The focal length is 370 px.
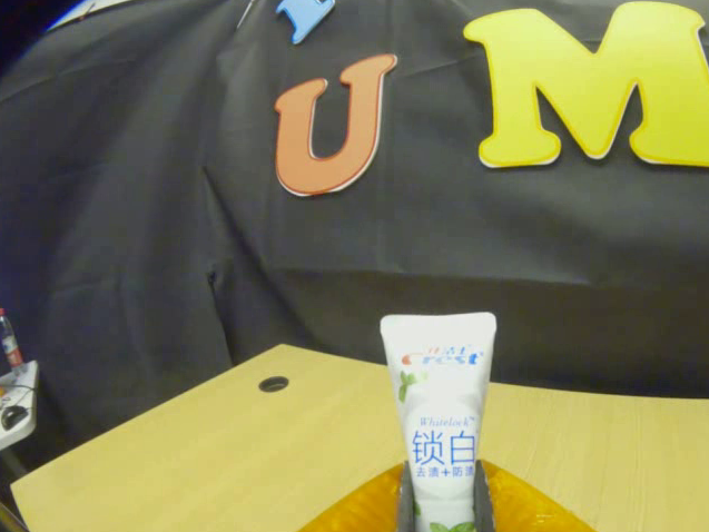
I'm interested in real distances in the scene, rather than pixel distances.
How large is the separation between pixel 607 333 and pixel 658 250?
0.572 feet

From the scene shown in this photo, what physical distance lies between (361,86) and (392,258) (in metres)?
0.423

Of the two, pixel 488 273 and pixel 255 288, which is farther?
pixel 255 288

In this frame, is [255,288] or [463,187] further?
[255,288]

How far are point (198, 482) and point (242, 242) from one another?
0.675 metres

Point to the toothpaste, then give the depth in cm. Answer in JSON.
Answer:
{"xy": [439, 422], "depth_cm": 11.9}

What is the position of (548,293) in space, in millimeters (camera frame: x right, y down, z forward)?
(304, 40, 522)

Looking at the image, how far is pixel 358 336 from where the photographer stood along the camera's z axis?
765mm

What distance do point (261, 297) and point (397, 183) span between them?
1.580ft

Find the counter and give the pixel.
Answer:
(680,478)

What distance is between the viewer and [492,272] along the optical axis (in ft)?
1.862

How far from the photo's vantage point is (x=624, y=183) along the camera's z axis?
0.415 m

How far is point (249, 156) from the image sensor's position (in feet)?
2.930

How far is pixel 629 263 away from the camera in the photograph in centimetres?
42.8

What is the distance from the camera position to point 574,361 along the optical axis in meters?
0.510

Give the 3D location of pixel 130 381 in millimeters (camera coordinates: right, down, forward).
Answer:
(-587, 276, 753)

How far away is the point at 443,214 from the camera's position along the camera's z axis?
1.988ft

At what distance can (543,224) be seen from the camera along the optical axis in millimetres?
516

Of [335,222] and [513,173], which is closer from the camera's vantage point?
[513,173]
